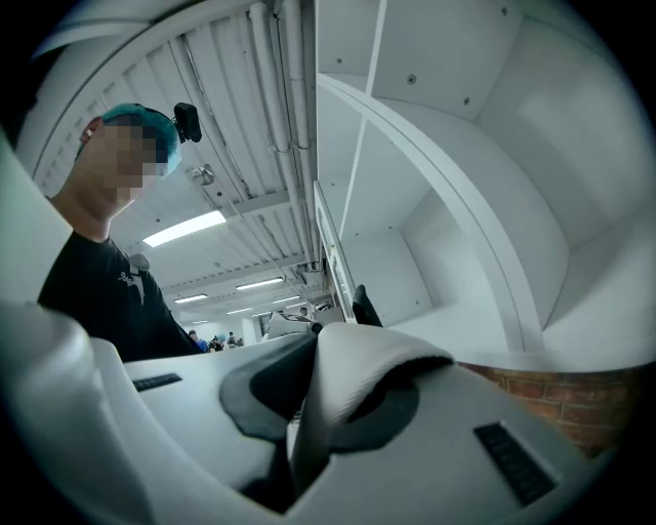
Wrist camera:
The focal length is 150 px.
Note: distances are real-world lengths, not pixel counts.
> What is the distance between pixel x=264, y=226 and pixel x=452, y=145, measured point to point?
Straight line: 259.6 cm.
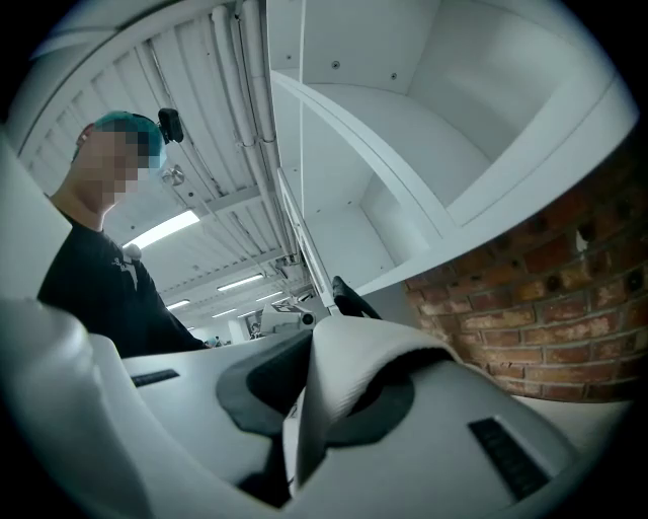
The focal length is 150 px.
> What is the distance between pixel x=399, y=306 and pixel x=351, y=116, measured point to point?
Straight line: 51.4 cm.
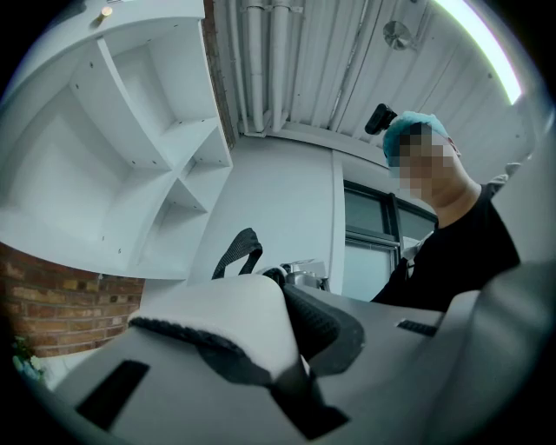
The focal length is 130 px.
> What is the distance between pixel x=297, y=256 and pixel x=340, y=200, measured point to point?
Straight line: 61.2 cm.
